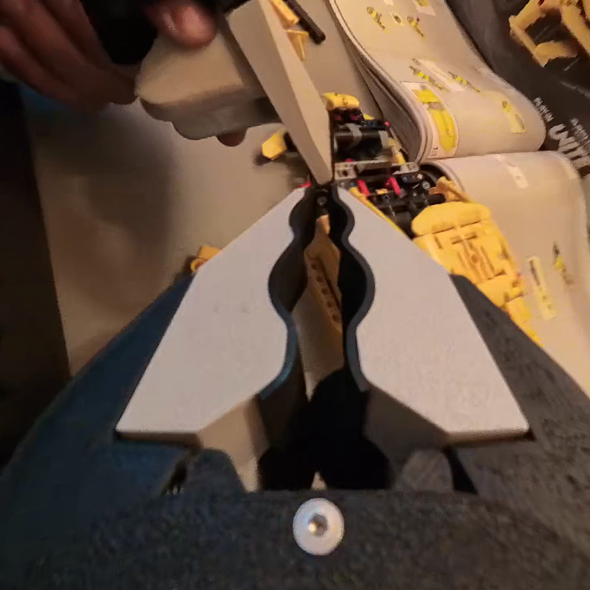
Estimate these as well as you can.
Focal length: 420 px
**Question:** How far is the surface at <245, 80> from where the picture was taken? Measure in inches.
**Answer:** about 5.4 in

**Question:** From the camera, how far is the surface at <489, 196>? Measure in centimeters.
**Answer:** about 30.4 cm

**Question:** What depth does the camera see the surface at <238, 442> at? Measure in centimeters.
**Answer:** about 7.2 cm

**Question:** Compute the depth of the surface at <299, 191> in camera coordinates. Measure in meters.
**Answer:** about 0.125 m

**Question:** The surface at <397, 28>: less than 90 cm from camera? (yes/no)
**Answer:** yes

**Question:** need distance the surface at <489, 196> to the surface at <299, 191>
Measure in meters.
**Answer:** about 0.238 m

